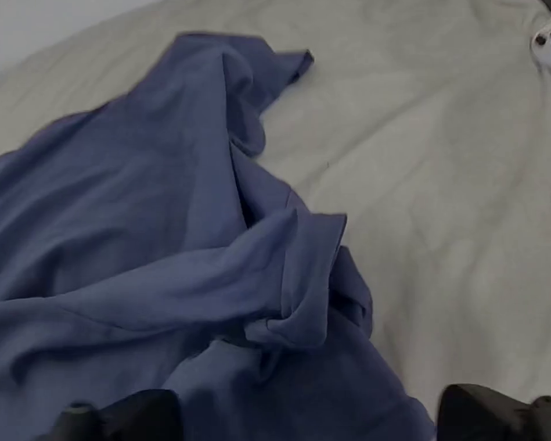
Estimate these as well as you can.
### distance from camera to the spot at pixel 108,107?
29.5 centimeters

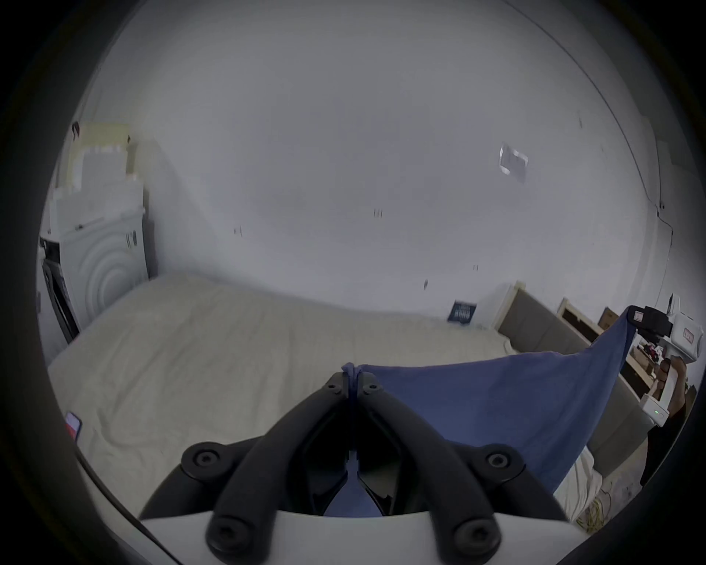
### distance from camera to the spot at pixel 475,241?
96.6 centimeters

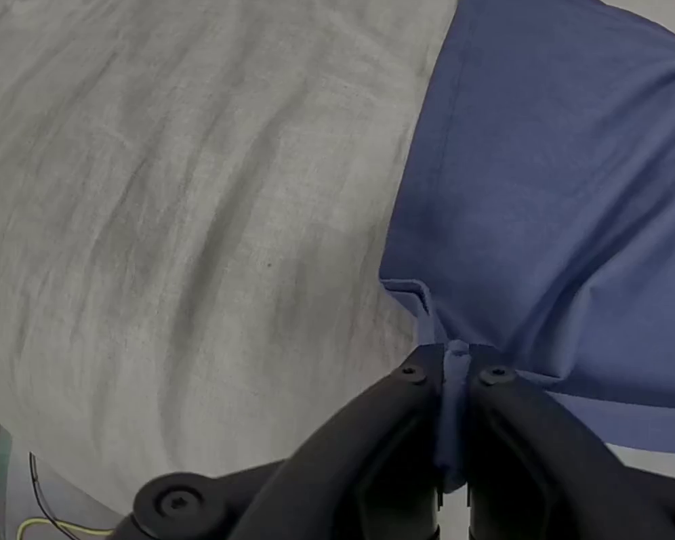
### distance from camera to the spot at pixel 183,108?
22.4 centimeters

